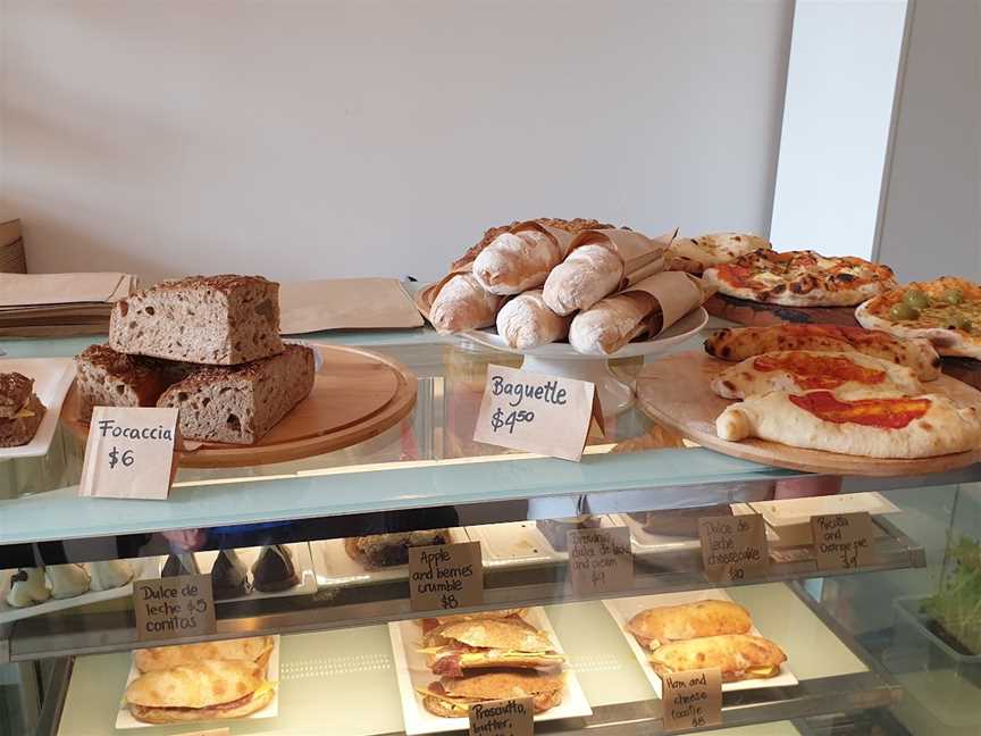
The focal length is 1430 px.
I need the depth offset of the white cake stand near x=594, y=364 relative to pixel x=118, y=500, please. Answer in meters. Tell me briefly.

Roughly 0.24m farther from the camera.

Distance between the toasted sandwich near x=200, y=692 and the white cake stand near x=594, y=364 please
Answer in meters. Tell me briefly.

0.58m

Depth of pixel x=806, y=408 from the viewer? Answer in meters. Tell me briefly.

It's 1.46m away.

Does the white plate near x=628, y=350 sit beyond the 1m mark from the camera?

Yes.

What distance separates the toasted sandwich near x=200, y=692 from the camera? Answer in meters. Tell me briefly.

Looks like 1.63m.

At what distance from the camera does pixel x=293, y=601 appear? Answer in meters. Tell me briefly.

The camera is 1.49m from pixel x=293, y=601.

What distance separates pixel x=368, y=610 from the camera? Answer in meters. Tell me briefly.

Pixel x=368, y=610 sits about 1.49m away.

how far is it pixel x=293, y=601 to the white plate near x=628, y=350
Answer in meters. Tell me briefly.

It's about 0.44m.

